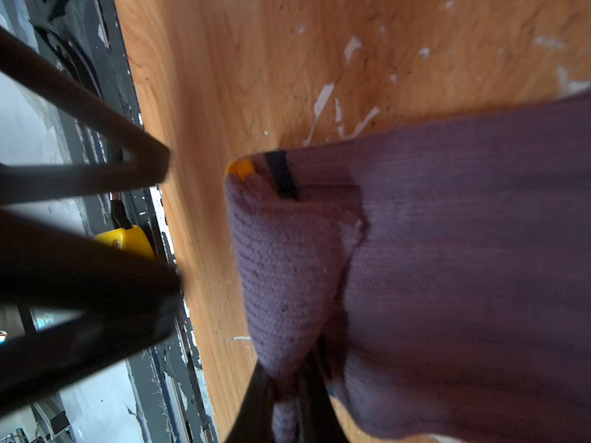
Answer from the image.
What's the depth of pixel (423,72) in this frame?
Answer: 7 cm.
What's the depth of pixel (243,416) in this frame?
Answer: 6 cm.
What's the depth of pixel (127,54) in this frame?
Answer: 13 cm.
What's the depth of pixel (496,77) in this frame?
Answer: 6 cm.
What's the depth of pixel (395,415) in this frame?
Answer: 8 cm.
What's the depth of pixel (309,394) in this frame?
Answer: 7 cm.
